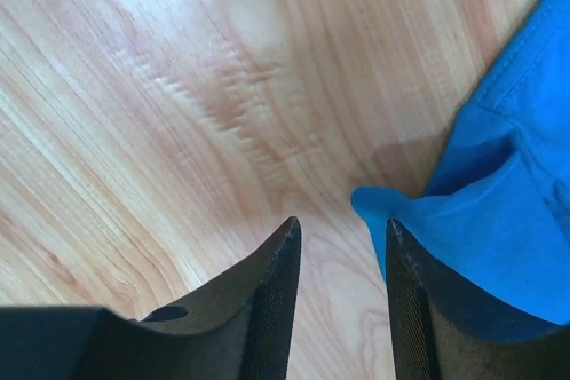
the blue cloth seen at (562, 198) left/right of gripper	Right.
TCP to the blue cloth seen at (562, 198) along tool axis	2 cm.
